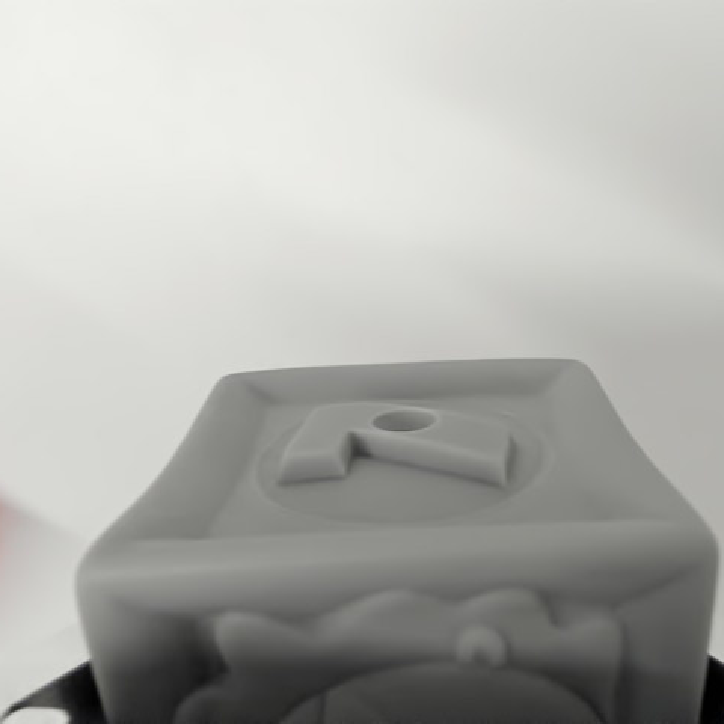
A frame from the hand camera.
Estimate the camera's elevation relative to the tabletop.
8.4 inches.
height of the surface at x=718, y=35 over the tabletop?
0.0 inches.
